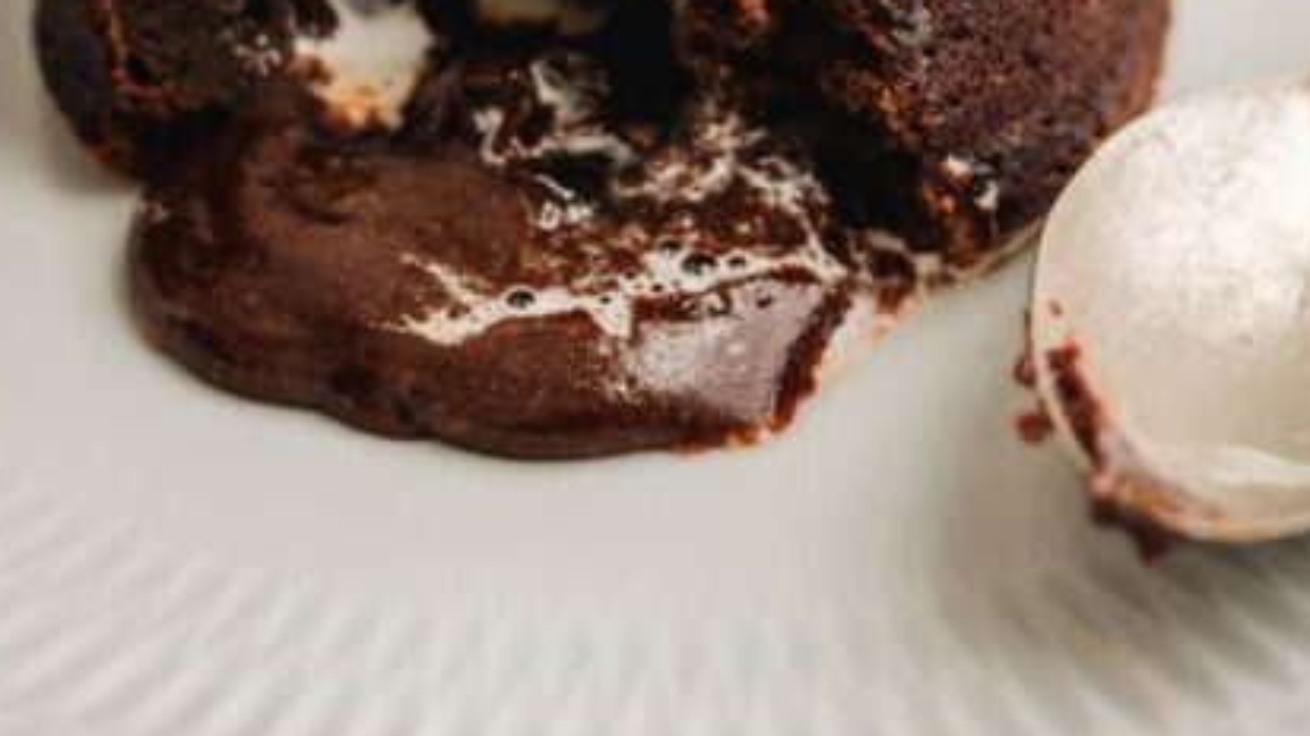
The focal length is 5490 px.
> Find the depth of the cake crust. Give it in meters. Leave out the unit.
0.366
